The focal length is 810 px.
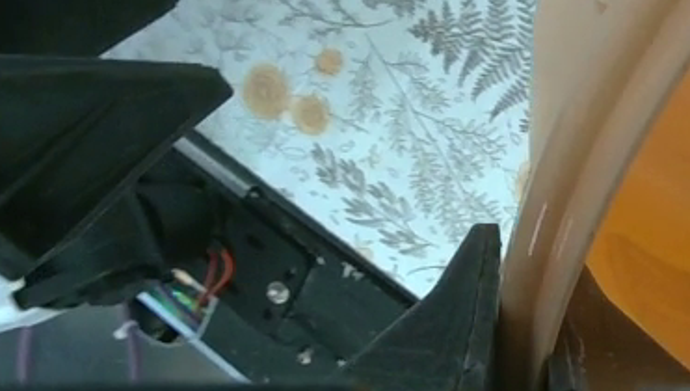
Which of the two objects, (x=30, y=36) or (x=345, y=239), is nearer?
(x=30, y=36)

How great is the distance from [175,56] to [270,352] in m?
0.23

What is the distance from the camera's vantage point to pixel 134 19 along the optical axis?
35.1cm

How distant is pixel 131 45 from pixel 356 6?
19.2cm

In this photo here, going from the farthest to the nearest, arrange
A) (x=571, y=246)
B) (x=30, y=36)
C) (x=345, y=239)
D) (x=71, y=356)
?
1. (x=71, y=356)
2. (x=345, y=239)
3. (x=30, y=36)
4. (x=571, y=246)

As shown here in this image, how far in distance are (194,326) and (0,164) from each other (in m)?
0.40

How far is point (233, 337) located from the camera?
0.62 metres

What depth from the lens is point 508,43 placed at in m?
0.50

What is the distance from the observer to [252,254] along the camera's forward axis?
1.990 feet

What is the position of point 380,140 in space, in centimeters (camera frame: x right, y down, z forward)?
(2.6, -3.7, 55.2)

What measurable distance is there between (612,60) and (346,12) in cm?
48.9

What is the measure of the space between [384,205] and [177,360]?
0.702 feet

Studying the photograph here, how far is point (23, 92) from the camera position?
253 millimetres

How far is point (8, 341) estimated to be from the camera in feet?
2.43

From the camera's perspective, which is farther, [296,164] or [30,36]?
[296,164]

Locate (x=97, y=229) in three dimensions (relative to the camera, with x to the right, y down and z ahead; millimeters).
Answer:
(-138, 19, 508)

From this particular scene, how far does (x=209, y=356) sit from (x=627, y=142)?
589 mm

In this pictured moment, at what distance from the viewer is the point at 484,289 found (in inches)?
4.20

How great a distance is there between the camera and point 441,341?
0.297 feet

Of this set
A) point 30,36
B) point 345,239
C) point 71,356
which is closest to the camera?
point 30,36

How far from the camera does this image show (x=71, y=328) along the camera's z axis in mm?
706

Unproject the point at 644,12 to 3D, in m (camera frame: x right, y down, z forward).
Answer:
(0.030, -0.018, 0.076)

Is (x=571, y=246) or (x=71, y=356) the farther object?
(x=71, y=356)
